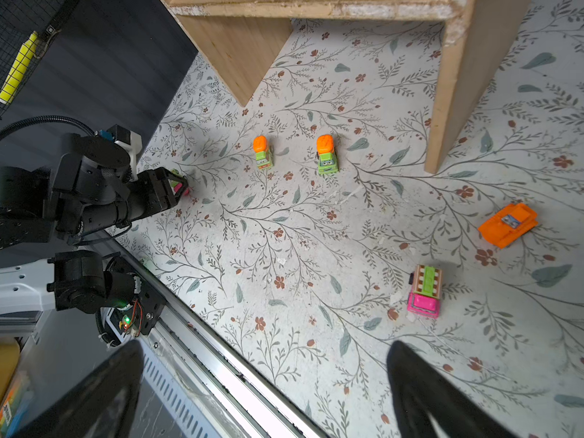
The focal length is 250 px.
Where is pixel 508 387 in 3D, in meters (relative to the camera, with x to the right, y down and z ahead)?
(0.203, 0.150, 0.262)

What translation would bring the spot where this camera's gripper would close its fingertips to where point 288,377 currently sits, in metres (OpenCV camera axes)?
(0.005, 0.149, 0.237)

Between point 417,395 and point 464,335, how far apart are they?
0.25 m

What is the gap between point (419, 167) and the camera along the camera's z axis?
35.3 cm

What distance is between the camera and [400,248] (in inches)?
13.08

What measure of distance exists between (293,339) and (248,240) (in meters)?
0.16

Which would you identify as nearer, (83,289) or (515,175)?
(515,175)

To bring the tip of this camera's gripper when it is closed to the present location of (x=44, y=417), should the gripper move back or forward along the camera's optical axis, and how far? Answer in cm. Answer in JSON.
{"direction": "back", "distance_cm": 4.0}

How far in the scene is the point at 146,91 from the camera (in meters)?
0.66

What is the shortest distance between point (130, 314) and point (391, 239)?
484 mm

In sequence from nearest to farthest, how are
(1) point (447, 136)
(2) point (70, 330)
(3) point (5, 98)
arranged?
(1) point (447, 136) < (3) point (5, 98) < (2) point (70, 330)

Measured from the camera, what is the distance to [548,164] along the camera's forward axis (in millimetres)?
305

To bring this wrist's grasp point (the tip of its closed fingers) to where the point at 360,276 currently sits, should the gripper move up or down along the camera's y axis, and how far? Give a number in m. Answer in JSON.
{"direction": "down", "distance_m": 0.023}

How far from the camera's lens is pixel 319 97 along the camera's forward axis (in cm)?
45.6

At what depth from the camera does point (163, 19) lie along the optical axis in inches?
25.13

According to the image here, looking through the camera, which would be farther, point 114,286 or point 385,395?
point 114,286

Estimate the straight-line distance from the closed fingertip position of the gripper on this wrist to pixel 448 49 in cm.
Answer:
21.9

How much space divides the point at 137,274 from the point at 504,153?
0.63m

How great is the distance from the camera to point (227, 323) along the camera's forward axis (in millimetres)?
387

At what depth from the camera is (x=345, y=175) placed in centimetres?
39.0

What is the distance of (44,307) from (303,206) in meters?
0.42

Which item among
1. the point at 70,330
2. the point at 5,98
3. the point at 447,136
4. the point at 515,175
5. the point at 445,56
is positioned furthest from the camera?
the point at 70,330

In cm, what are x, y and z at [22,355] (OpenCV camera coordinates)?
(-69.0, 32.9, 56.3)

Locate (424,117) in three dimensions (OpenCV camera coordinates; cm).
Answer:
(18.7, -13.7, 37.2)

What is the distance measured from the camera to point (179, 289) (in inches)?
17.47

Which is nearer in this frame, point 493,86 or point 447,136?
point 447,136

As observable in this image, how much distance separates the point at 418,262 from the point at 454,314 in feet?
0.20
